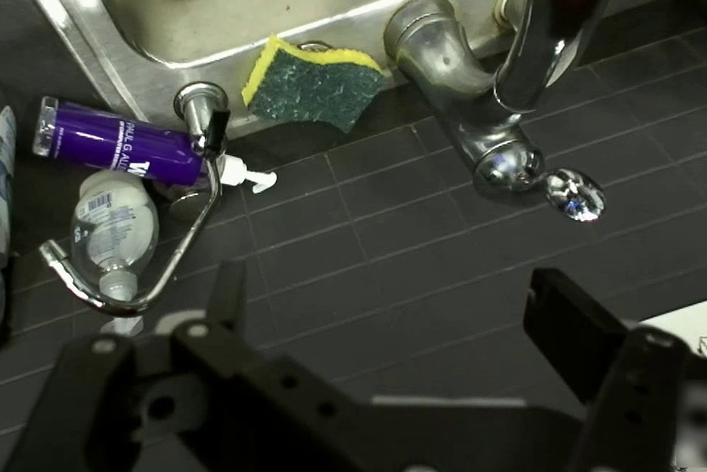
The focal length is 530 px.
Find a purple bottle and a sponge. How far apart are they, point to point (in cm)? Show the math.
Purple bottle: at (87, 135), depth ≈ 41.7 cm
Sponge: at (310, 85), depth ≈ 43.8 cm
Offset in the image plane ≈ 18.3 cm
Depth offset = 43.8 - 41.7 = 2.1 cm
Distance = √(offset in the image plane² + depth offset²) = √(18.3² + 2.1²) = 18.4 cm
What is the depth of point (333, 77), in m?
0.44
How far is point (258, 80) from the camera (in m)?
0.43
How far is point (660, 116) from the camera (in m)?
0.53
